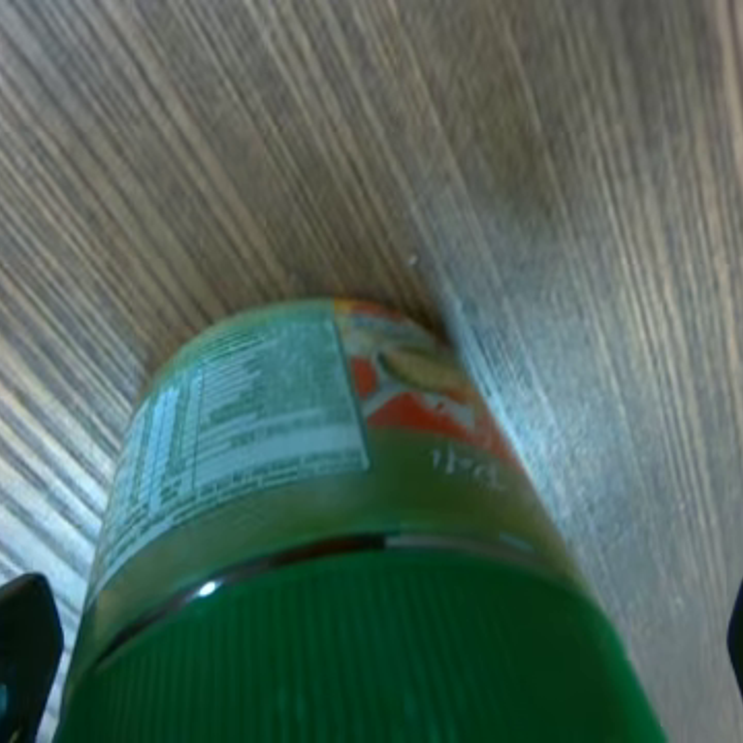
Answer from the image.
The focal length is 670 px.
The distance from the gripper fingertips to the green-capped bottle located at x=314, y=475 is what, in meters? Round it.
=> About 0.03 m
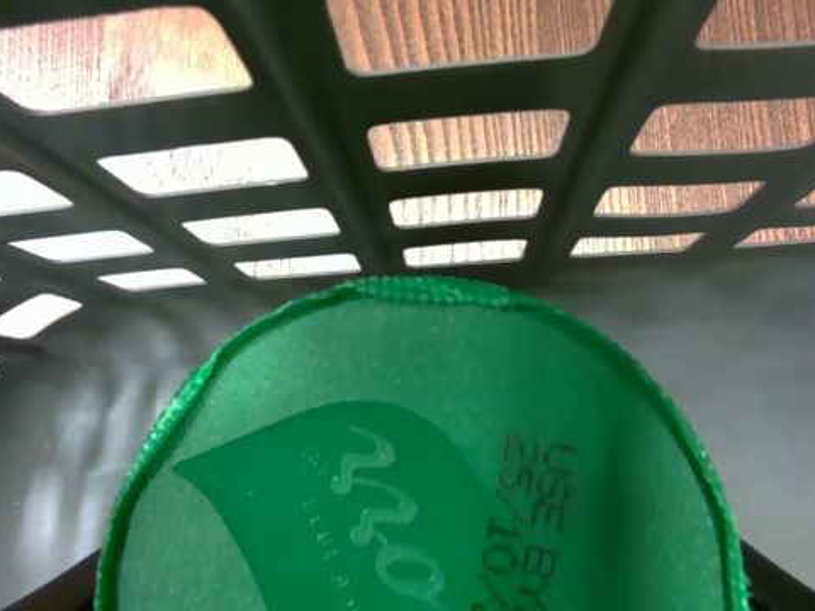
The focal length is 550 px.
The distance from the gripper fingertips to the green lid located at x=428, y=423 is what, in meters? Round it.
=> About 0.04 m
